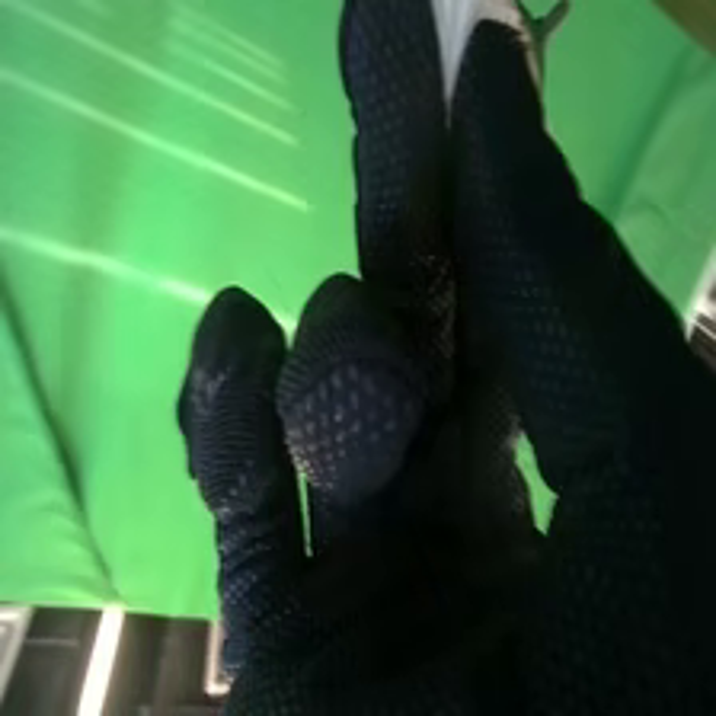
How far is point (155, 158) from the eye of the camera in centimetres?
60.1

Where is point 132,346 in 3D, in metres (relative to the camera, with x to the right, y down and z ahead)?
(-0.431, -0.009, 0.676)

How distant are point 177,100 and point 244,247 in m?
0.173

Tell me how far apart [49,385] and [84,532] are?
20.6 centimetres

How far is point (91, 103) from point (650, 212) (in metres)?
1.062

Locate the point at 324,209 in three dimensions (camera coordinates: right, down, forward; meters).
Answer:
(-0.071, -0.157, 0.693)

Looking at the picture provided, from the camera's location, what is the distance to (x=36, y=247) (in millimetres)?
587

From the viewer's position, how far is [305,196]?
679mm

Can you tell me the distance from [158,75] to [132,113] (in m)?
0.055

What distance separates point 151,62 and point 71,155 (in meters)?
0.154

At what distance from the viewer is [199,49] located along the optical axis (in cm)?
57.6

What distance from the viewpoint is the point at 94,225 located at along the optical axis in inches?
23.73

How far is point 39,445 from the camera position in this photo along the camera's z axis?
67.6 cm

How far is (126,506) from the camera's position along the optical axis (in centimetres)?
76.4

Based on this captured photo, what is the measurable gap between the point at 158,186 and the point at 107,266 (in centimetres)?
12.3

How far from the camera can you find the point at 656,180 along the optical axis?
0.748 m

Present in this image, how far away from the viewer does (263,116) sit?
625 mm

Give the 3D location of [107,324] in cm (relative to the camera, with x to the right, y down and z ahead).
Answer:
(-46.3, -3.1, 65.2)
